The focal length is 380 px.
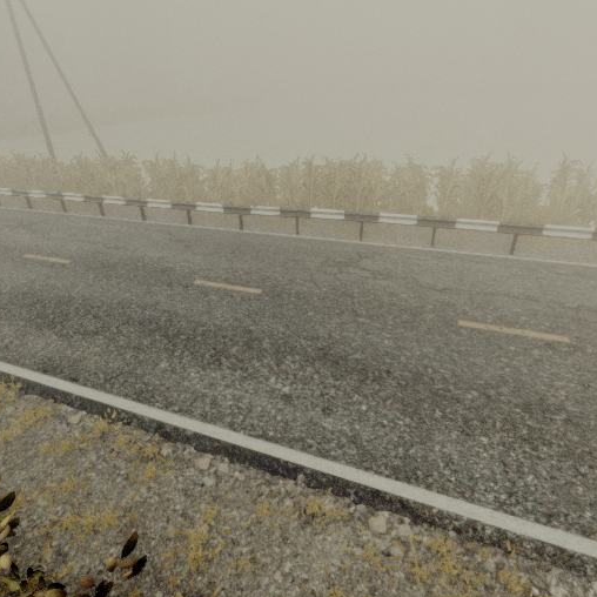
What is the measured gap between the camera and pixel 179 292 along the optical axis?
8.62 meters

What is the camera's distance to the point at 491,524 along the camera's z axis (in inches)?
180

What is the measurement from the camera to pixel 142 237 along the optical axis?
1157 cm

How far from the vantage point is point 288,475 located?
16.7 feet

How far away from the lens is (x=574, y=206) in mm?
12819

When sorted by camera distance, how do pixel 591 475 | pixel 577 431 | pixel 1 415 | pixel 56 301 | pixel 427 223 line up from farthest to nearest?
pixel 427 223 > pixel 56 301 > pixel 1 415 > pixel 577 431 > pixel 591 475

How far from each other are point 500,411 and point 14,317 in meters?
9.45

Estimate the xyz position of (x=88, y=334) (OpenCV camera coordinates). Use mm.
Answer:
(-4261, 712, 7371)

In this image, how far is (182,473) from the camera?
5149 mm

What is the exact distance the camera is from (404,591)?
415 cm

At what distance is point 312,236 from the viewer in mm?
11620

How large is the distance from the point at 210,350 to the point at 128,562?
170 inches

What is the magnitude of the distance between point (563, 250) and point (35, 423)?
12.8 meters

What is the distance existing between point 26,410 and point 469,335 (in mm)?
7691

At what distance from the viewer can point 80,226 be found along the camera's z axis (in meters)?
12.7

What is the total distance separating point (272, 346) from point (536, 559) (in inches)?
173

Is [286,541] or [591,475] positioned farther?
[591,475]

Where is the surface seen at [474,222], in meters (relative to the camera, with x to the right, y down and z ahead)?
(4.58, -2.03, 10.16)

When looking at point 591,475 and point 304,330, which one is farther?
point 304,330

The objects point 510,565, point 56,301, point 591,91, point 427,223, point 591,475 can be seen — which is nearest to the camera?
point 510,565

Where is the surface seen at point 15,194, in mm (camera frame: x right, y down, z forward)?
(-11822, -4355, 14543)
